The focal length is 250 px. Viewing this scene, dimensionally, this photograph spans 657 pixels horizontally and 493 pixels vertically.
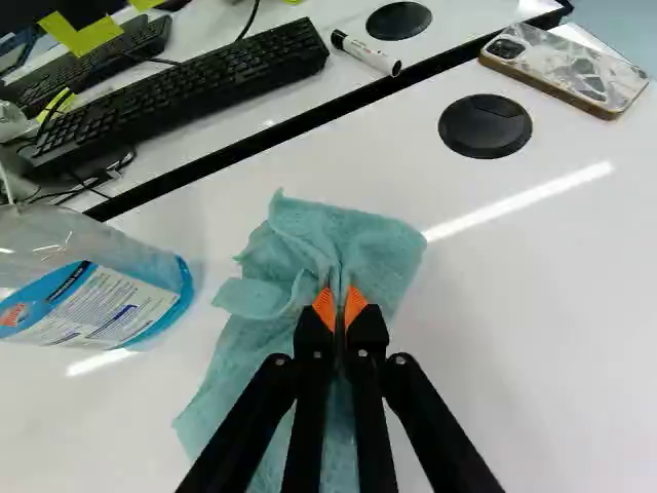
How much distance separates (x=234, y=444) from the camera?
0.087 m

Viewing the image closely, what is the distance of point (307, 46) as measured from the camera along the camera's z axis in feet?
1.029

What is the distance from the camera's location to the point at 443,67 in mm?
307

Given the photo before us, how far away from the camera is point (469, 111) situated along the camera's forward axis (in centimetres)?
26.5

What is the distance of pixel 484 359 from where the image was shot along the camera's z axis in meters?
0.182

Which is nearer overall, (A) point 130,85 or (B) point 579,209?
(B) point 579,209

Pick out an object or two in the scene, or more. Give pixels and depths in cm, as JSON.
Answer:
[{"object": "phone", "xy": [565, 70], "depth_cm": 25.0}, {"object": "black round cover", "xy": [485, 125], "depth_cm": 25.5}]

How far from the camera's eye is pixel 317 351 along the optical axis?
4.90 inches

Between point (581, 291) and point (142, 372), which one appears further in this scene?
point (142, 372)

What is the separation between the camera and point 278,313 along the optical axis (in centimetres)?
17.5

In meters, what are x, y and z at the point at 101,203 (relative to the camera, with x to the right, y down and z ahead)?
(-0.309, -0.068, 0.313)

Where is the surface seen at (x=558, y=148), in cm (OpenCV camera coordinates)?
(21.5, -10.5, 23.3)

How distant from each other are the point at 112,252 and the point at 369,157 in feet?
0.793

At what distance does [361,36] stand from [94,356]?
506mm

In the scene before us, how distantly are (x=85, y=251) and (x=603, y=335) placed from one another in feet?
1.184

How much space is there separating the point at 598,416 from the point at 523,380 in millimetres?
50

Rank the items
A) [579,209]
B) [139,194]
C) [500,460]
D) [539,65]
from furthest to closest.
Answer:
[139,194] → [539,65] → [579,209] → [500,460]

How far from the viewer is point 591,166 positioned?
0.220 meters
